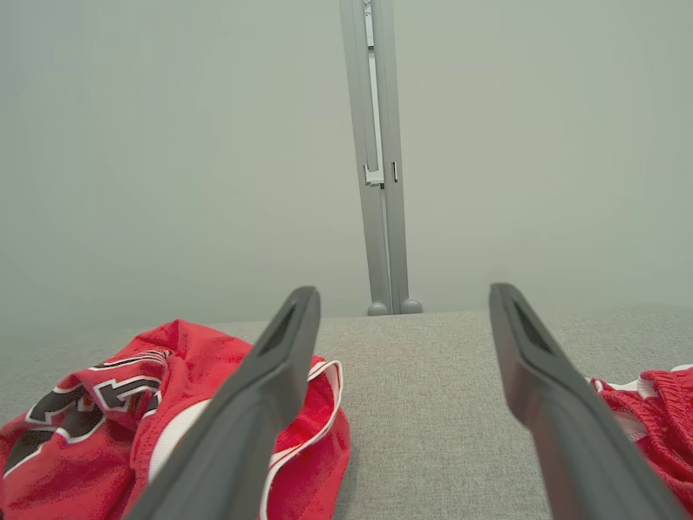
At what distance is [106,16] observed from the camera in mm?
705

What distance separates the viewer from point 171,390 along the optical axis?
0.252 meters

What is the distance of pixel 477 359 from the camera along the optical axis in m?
0.399

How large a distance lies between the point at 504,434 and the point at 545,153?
0.542m

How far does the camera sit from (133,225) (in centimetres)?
83.0

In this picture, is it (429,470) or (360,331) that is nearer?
(429,470)

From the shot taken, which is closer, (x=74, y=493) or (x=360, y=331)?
(x=74, y=493)

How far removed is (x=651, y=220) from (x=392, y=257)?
0.466 m

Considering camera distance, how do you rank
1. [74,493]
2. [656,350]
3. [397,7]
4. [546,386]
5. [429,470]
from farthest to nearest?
[397,7]
[656,350]
[429,470]
[74,493]
[546,386]

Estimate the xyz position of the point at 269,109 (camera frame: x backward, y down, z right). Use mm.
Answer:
(-726, -249, -126)

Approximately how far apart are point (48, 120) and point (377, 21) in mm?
590

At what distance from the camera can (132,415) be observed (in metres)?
0.249

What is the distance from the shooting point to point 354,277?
2.666 ft

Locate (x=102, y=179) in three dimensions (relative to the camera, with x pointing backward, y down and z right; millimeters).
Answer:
(-805, -144, -436)

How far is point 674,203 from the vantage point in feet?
2.270

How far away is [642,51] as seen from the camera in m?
0.622

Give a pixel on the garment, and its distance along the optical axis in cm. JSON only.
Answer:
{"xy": [92, 422], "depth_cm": 26.5}

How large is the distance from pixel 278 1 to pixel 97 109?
361 millimetres
